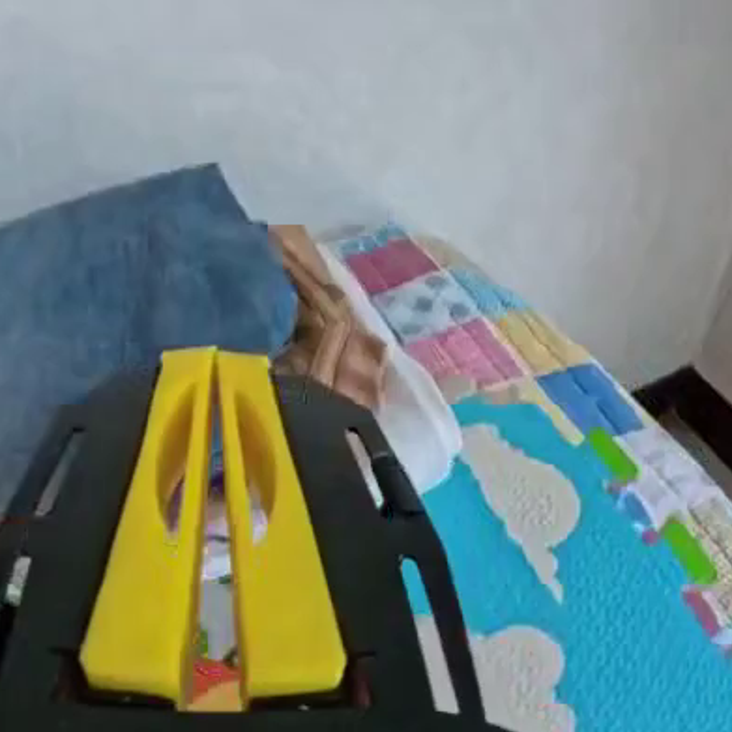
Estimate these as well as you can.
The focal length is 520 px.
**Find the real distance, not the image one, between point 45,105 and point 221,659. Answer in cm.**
60.1 centimetres

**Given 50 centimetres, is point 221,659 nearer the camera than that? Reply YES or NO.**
YES

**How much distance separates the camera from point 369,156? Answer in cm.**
71.9 centimetres

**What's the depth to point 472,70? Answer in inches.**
27.8 inches

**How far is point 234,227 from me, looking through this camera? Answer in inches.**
16.0 inches

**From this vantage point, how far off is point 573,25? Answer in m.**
0.728 metres

